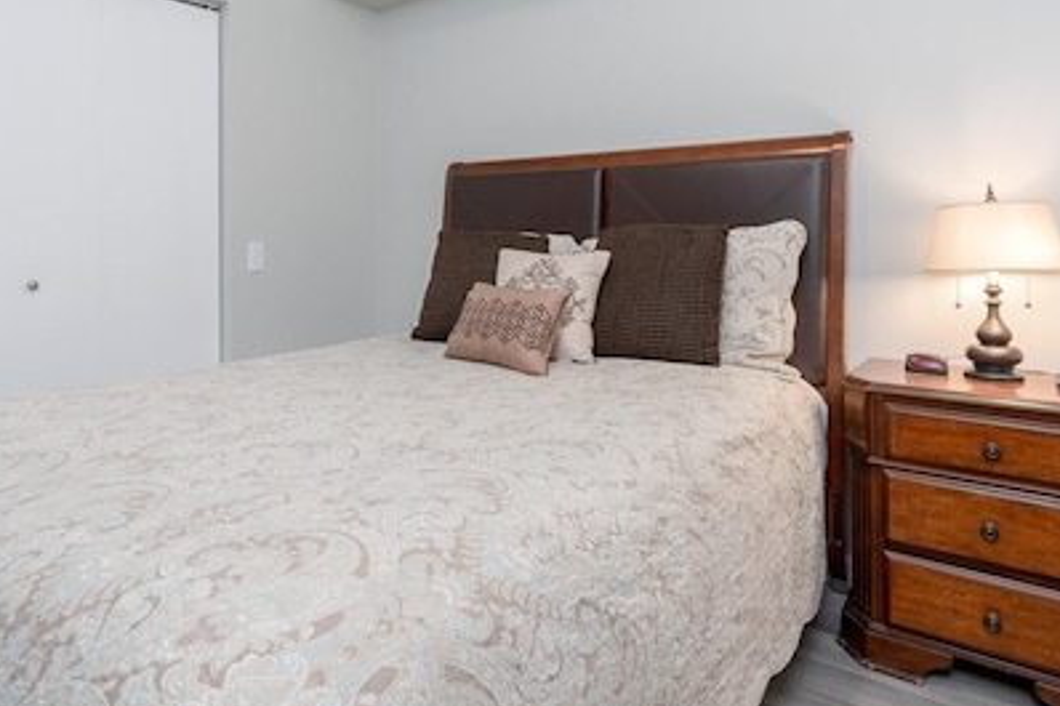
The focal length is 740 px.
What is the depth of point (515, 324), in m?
2.262
